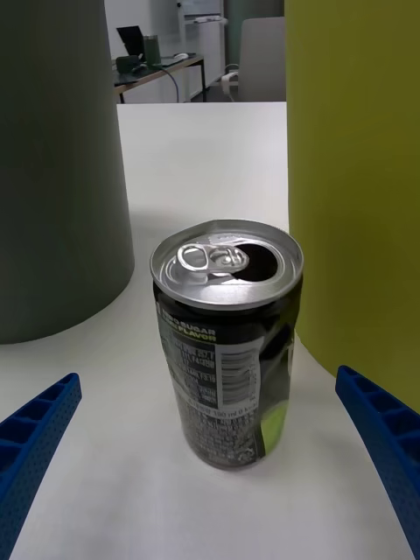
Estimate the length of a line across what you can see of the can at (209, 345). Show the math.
True size ≈ 4.6 cm
Edge pixels: (164, 351), (293, 335)
Size in the image = √((293 - 164)² + (351 - 335)²) = 130 px
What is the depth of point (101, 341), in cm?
23.3
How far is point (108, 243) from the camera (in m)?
0.24
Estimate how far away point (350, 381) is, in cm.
12.8
